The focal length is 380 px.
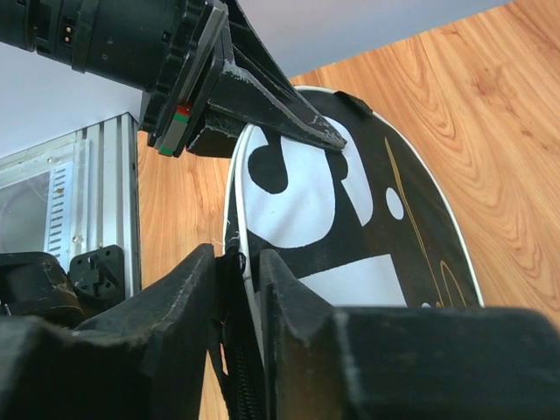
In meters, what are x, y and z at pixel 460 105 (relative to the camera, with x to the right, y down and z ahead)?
(0.197, -0.114, 0.424)

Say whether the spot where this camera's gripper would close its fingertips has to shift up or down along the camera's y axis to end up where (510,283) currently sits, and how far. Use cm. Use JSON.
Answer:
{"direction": "down", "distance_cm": 4.7}

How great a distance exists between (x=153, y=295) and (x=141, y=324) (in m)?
0.021

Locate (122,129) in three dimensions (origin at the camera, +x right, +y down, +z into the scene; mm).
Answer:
(-228, -116, 527)

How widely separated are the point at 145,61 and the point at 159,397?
15.0 cm

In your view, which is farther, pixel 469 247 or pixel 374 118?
pixel 469 247

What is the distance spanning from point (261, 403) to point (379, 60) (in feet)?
1.471

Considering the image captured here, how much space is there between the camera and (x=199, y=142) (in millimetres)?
187

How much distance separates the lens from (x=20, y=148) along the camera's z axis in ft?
1.797

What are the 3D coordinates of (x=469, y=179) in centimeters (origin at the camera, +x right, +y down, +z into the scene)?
(18.7, -3.0, 38.7)

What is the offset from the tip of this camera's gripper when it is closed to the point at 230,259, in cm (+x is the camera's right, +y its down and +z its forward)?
(-0.2, 0.2, -0.4)

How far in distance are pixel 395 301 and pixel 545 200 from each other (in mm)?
261

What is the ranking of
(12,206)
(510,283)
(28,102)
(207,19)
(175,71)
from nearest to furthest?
(207,19) → (175,71) → (510,283) → (28,102) → (12,206)

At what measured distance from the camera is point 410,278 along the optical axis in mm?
213

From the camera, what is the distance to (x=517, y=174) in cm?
37.9

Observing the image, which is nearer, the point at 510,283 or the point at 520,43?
the point at 510,283

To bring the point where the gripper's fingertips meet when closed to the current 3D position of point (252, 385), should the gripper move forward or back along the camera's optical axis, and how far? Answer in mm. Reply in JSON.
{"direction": "back", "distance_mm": 20}

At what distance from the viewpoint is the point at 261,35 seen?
46.2 cm

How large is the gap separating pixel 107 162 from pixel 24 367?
526 mm

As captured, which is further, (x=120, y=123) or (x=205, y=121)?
(x=120, y=123)

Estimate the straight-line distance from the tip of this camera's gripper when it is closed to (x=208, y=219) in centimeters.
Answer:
29.4

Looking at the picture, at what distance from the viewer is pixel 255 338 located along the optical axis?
132 millimetres

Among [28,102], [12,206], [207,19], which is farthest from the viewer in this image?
[12,206]

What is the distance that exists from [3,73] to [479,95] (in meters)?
0.561

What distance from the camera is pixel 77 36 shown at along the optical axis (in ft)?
0.510

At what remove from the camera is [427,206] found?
277 millimetres

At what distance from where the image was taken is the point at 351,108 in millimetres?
254
